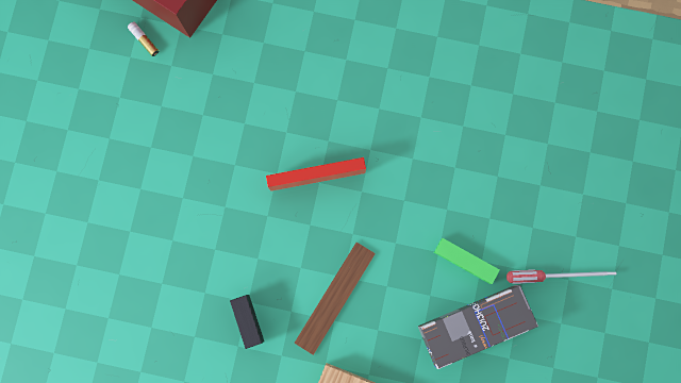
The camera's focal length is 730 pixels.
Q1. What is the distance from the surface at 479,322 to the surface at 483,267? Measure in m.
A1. 0.062

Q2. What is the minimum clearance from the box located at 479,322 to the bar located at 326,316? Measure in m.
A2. 0.079

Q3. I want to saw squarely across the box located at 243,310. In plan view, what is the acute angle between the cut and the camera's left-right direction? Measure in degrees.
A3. 19

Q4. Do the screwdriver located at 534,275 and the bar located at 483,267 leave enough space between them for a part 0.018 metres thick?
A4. No.

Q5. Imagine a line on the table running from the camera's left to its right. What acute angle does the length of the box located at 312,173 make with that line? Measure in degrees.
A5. 11

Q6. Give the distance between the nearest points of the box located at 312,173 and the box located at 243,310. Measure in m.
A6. 0.115

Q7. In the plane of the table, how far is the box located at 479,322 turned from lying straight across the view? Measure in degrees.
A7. 22

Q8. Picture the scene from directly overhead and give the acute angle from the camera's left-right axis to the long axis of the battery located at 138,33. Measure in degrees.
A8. 50

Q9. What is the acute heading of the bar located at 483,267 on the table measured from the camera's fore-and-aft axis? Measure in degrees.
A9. 60

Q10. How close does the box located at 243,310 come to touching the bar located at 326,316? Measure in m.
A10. 0.032

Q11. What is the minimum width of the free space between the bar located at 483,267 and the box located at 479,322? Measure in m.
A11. 0.011

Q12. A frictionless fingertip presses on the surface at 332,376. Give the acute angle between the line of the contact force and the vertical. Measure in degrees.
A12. 1

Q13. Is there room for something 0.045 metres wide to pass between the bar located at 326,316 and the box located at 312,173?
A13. Yes.

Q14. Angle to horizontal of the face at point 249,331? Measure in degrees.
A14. 0

